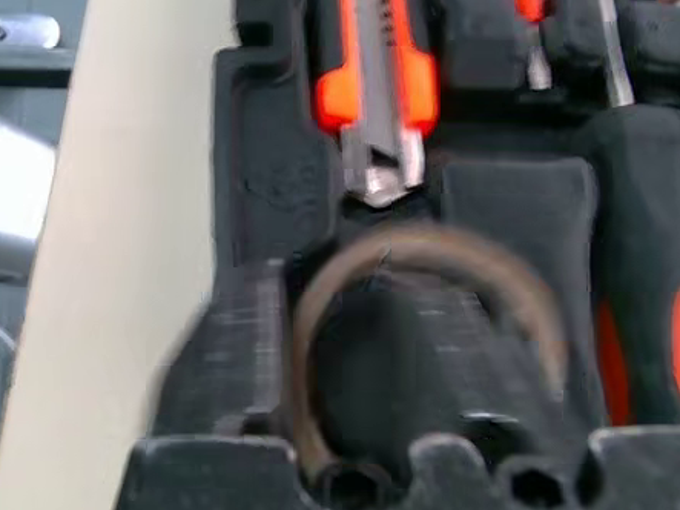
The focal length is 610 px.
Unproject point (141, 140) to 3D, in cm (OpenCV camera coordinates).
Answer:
(-5.2, -3.0, 15.8)

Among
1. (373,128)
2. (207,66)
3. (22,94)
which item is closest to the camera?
(373,128)

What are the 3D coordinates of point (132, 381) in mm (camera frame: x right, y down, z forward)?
(-47, 29, 134)

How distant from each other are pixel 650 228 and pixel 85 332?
0.126 m

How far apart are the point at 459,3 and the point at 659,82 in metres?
0.053

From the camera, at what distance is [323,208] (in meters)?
0.130

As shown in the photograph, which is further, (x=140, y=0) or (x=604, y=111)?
(x=140, y=0)

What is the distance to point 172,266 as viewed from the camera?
145 millimetres

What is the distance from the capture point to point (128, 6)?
17.5 centimetres

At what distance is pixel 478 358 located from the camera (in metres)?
0.076

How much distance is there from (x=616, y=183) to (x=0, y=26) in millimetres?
1099

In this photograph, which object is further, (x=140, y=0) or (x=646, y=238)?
(x=140, y=0)

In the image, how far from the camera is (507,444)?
0.071 metres

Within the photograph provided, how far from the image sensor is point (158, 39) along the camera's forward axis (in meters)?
0.171

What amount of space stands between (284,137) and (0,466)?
95mm

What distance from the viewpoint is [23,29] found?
0.974m

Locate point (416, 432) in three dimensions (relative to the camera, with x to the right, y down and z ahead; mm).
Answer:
(9, 21, 74)

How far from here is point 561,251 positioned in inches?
5.14

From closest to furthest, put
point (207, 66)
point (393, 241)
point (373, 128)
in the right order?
point (393, 241), point (373, 128), point (207, 66)

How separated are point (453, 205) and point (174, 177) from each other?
0.071 metres

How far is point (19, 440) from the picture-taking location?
12.7cm

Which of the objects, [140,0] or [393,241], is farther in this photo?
[140,0]

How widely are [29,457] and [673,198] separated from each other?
0.149 meters
